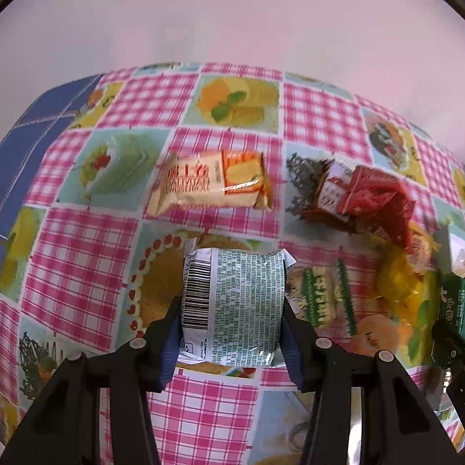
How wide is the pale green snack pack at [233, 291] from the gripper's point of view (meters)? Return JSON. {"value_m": 0.048}
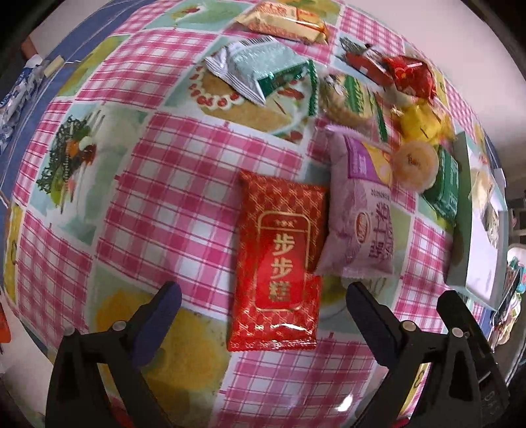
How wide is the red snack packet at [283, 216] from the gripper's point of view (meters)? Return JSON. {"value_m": 0.048}
